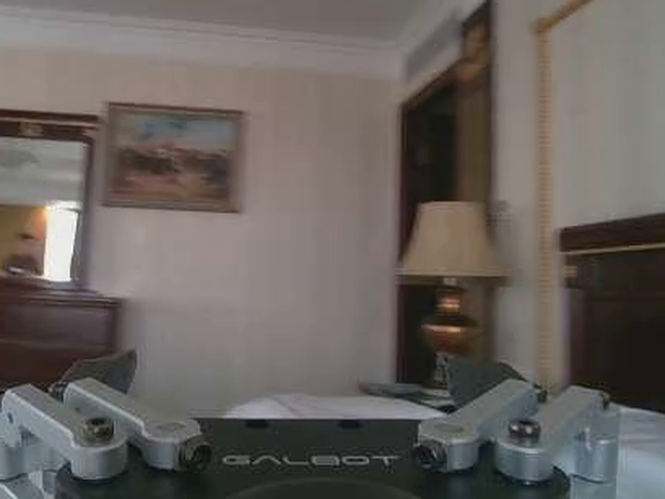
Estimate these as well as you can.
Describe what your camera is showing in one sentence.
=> A bedroom with a framed painting on a pale wall, a mirror above a dark wooden dresser on the left, a lamp and part of a bed on the right, and a gripper marked GALBOT in the foreground.
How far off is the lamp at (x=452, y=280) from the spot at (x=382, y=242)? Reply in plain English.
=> That's roughly 1.37 m.
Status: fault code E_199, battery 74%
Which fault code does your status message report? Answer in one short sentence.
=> The fault code is E_199.
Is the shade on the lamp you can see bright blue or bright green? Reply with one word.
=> Neither
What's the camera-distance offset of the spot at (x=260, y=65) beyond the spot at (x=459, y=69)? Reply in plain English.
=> The spot at (x=260, y=65) is 0.70 m farther back.
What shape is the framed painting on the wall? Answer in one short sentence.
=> The framed painting is rectangular.
